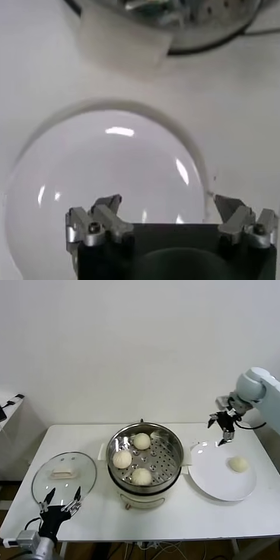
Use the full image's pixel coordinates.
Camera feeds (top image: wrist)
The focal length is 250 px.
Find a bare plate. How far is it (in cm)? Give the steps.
Pixel: (100, 175)
Edges: (5, 223), (185, 150)
Size in pixels = sqrt((185 - 5)**2 + (223 - 150)**2) = 194 px
Actual size ~ 29.9 cm
Distance = focal length * actual size / size in pixels = 250 * 29.9 / 194 = 38.5 cm
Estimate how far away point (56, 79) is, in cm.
40.4
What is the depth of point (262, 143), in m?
0.474
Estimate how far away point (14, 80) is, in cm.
39.2
